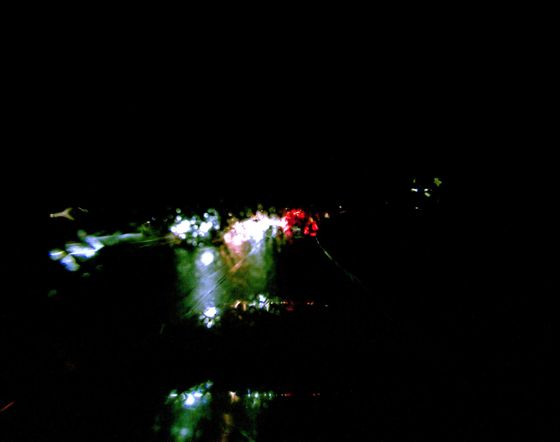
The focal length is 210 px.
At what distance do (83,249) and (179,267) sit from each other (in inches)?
94.1

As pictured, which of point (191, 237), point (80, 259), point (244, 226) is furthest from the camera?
point (244, 226)

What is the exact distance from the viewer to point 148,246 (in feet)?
39.3

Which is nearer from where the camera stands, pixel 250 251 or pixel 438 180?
pixel 250 251

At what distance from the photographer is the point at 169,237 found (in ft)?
47.8

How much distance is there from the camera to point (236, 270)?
6.78 meters

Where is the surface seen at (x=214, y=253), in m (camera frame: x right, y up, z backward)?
(-3.29, -1.57, -9.97)

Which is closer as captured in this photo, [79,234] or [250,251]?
[79,234]

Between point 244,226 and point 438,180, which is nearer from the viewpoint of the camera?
point 438,180

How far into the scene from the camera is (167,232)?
14.3 m

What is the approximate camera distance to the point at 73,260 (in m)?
5.26

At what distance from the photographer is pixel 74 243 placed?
5.38m

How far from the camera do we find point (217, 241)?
15.2 m

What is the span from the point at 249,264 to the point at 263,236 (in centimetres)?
1343

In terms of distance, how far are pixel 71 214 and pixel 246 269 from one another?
2638 inches

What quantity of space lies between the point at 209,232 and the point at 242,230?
1085 cm

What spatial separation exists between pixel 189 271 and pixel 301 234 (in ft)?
28.1

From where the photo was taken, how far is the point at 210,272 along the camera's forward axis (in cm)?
628

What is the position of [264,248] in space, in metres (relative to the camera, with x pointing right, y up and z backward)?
(-1.03, -1.53, -11.29)

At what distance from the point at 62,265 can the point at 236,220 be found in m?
20.0

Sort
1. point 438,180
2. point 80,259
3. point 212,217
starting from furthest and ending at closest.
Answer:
point 212,217
point 438,180
point 80,259

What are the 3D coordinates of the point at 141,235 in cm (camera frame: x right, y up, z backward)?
(-791, -89, -1167)

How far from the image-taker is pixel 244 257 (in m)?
8.74
